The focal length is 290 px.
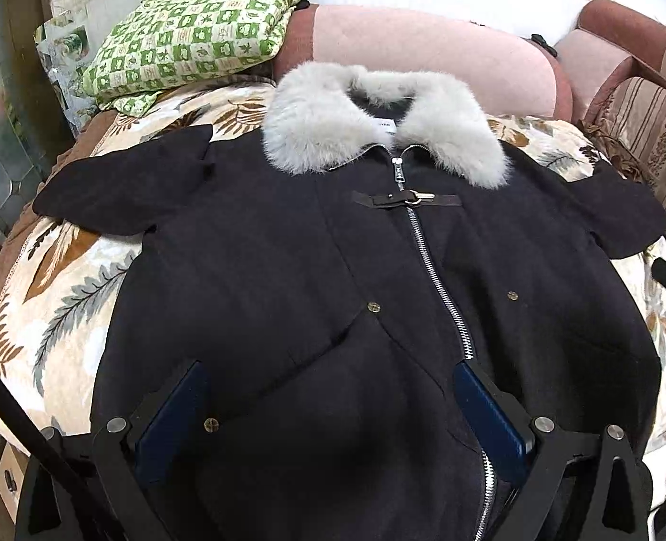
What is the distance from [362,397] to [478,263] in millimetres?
159

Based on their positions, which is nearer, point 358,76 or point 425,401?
point 425,401

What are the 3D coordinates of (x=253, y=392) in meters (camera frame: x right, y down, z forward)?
(-0.050, 0.076, 0.167)

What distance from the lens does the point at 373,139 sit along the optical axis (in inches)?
13.40

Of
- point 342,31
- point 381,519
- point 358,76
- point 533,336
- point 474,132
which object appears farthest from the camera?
point 342,31

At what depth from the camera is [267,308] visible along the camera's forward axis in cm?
20.7

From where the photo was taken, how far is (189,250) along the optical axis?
0.776 ft

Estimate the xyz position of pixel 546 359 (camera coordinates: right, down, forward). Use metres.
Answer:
(0.162, 0.066, 0.172)

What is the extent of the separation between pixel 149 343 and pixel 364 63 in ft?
2.06

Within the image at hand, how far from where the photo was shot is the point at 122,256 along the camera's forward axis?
26.1cm

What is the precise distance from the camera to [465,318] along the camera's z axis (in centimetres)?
21.6

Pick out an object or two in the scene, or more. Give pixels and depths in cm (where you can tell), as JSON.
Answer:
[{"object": "leaf-print blanket", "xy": [60, 302]}, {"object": "black coat", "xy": [284, 254], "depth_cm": 24.6}, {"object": "pink bolster", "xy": [428, 48], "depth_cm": 48.6}, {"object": "grey fur collar", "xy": [327, 120], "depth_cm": 32.8}, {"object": "silver zipper", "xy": [449, 306], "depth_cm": 22.8}, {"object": "metal buckle", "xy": [409, 198], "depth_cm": 30.9}]

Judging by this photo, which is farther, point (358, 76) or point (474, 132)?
point (358, 76)

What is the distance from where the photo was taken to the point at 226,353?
18.2 cm

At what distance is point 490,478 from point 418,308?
13.4 centimetres

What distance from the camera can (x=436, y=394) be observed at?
0.536 ft

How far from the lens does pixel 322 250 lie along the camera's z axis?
25.4 cm

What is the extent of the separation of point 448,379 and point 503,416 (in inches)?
4.31
